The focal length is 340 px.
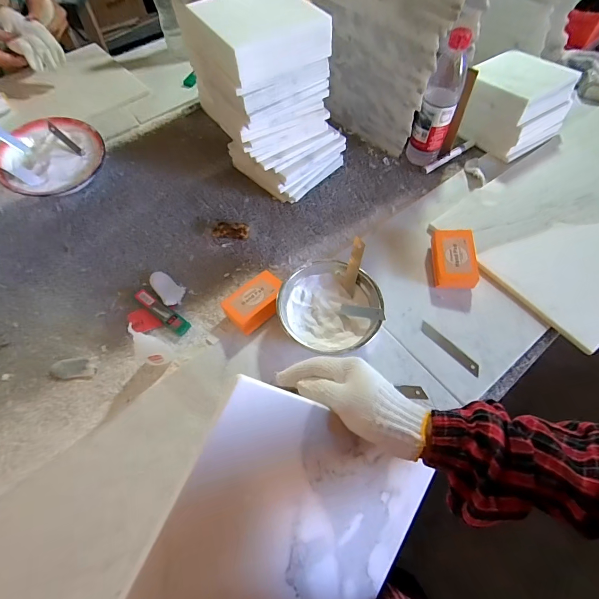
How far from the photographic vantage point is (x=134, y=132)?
0.77 m

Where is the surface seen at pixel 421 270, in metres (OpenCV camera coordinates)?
(0.203, -0.048, 0.570)

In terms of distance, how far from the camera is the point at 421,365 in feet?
1.61

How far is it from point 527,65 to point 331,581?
3.070 ft

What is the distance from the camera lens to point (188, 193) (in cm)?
67.5

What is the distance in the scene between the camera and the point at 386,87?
64.2 cm

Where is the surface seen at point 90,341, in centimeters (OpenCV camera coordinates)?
(-32.2, 6.5, 52.7)

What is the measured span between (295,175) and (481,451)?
20.14 inches

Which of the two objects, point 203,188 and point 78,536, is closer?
point 78,536

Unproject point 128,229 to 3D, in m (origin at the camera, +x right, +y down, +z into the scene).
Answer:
(-0.318, -0.130, 0.634)

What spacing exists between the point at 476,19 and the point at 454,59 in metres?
0.06

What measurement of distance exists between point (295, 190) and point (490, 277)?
1.201ft

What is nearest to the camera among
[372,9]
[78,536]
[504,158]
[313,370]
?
[313,370]

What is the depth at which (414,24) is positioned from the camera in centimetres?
52.1

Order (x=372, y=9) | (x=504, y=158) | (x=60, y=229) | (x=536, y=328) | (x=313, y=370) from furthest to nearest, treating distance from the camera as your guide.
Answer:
(x=504, y=158) → (x=60, y=229) → (x=372, y=9) → (x=536, y=328) → (x=313, y=370)

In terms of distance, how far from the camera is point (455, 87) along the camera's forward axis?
0.59 m

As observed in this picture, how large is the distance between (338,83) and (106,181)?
52.5cm

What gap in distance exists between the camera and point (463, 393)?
47.0 centimetres

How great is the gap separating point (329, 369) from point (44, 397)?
1.380 feet

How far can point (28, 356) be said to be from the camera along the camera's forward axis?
1.689ft

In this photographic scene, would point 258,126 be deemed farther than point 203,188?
No

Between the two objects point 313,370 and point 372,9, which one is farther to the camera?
point 372,9

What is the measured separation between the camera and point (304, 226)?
635mm
